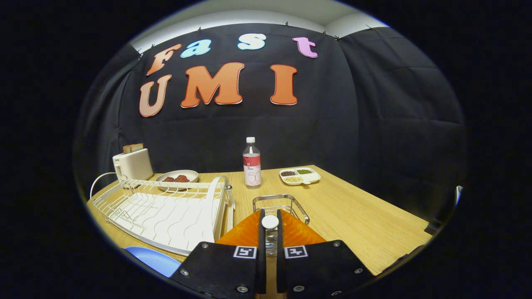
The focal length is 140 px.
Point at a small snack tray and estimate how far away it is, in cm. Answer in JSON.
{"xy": [301, 177], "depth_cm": 49.6}
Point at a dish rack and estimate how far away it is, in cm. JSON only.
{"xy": [172, 219], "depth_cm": 22.5}
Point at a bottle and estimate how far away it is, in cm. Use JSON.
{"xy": [252, 154], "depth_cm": 43.3}
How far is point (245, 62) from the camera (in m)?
0.592
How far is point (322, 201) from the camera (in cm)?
33.8
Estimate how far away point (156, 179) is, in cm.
41.1
